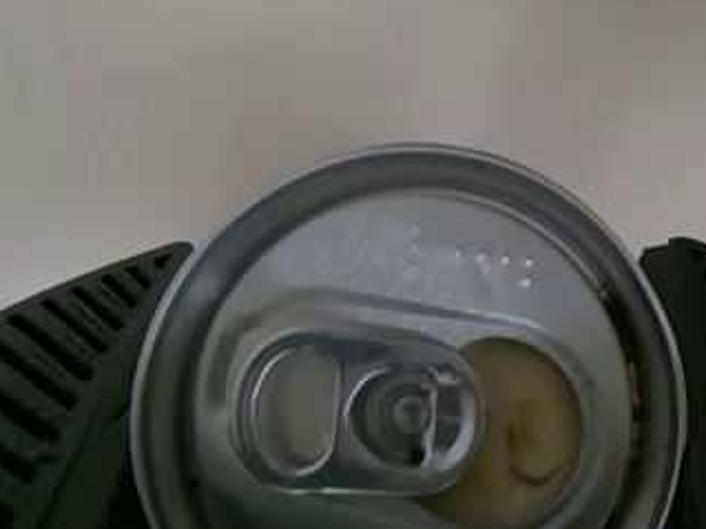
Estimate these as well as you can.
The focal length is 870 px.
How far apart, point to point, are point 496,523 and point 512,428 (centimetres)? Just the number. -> 1.0
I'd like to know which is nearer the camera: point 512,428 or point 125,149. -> point 512,428
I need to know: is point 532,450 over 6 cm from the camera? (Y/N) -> Y
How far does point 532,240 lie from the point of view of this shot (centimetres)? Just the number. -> 9.5
